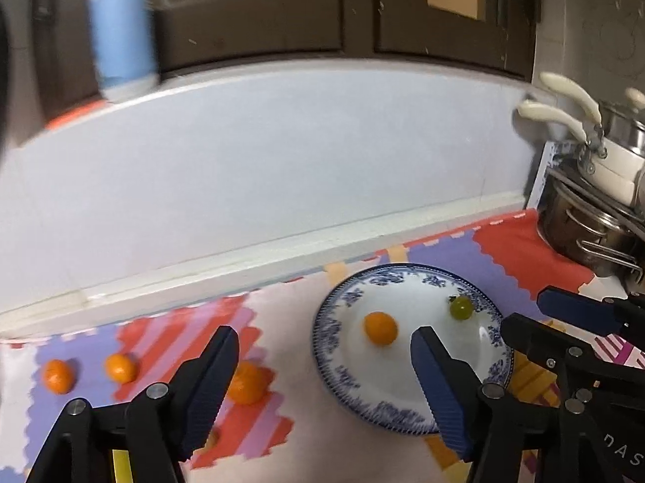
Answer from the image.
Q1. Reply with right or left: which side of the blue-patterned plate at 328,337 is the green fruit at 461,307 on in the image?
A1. right

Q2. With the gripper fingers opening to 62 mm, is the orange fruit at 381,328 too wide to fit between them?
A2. No

